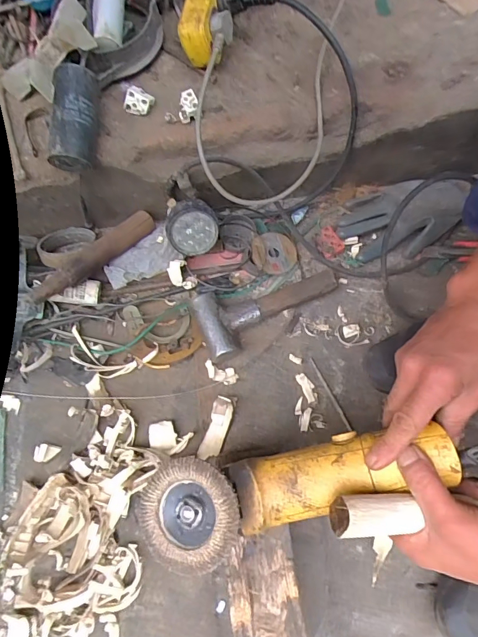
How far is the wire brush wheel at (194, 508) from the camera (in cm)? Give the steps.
Opposite edges: (187, 456), (187, 574)
Actual size across the line of sight ≈ 10.7 cm
Size in the image = 574 − 456 = 118 px
Focal length ≈ 420 px
Distance = focal length × actual size / size in the image = 420 × 10.7 / 118 = 38.1 cm
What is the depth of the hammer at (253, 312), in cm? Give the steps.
Opposite edges: (200, 331), (334, 274)
Actual size across the line of sight ≈ 19.8 cm
Size in the image = √((334 − 200)² + (331 − 274)²) = 146 px
Distance = focal length × actual size / size in the image = 420 × 19.8 / 146 = 57.0 cm
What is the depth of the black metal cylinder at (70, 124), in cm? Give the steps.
Opposite edges: (79, 64), (70, 172)
Actual size across the line of sight ≈ 12.3 cm
Size in the image = √((79 − 70)² + (172 − 64)²) = 108 px
Distance = focal length × actual size / size in the image = 420 × 12.3 / 108 = 47.8 cm
